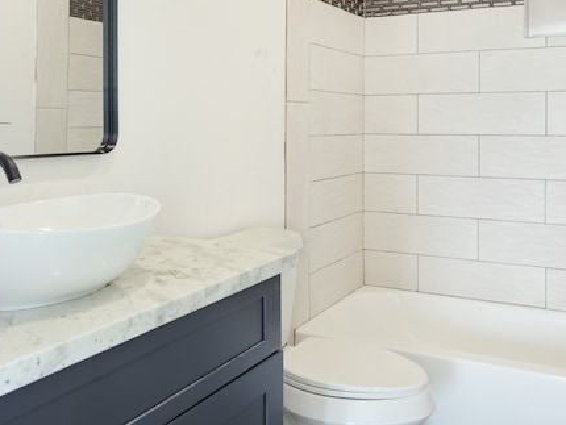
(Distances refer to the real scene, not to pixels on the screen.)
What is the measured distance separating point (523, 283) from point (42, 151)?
2.31 metres

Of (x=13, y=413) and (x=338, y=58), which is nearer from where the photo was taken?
(x=13, y=413)

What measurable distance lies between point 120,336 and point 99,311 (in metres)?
0.08

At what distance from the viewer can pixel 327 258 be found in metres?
2.95

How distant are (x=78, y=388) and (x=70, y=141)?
2.68 feet

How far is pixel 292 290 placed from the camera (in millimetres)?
2213

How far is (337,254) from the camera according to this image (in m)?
3.04

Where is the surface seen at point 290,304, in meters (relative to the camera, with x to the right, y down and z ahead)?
(0.03, 0.33, 2.21)

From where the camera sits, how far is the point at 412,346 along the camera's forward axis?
8.27 feet

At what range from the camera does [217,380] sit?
1.29 metres

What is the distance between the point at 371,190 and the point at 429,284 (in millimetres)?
591

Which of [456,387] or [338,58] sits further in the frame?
[338,58]

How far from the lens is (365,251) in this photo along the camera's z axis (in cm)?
334

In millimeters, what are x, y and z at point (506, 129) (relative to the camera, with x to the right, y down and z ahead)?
(1091, -404, 2867)

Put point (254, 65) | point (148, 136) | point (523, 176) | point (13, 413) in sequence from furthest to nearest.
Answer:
point (523, 176), point (254, 65), point (148, 136), point (13, 413)

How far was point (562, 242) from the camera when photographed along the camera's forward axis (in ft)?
9.23

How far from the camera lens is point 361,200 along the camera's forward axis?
3288 millimetres

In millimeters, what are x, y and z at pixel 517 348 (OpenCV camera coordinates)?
(1136, 654, 2894)

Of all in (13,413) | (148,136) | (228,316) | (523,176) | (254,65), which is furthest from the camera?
(523,176)

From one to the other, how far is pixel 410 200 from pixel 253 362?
196cm

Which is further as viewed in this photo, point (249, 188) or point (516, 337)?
point (516, 337)

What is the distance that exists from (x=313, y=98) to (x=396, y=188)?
75cm

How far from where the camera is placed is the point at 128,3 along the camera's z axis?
69.7 inches
